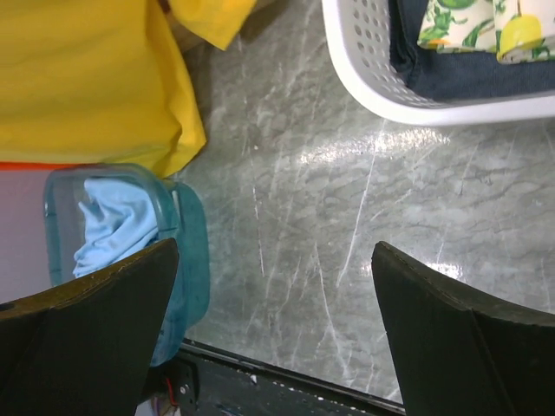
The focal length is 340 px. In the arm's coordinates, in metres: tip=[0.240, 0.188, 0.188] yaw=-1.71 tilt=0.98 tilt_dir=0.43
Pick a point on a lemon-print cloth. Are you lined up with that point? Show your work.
Lemon-print cloth: at (515, 29)
Going straight down, the gripper lands at: (412, 211)
Offset right in the image ≈ 0.071 m
Offset up in the image ≈ 0.115 m
Image right, in the arm's axes = (cos(yaw), sin(yaw)) = (cos(-1.71), sin(-1.71)) = (-0.139, -0.990)
Image up, in the arm's axes = (-sin(yaw), cos(yaw)) = (0.990, -0.139)
Move = offset right × image right + offset up × image up = 0.071 × (-0.139, -0.990) + 0.115 × (0.990, -0.139) = (0.104, -0.086) m
New position = tip + move = (0.240, 0.188) + (0.104, -0.086) = (0.344, 0.102) m
Distance to move = √(0.104² + (-0.086)²) = 0.135 m
Lined up (within 0.02 m)? 0.135 ≥ 0.02, so no
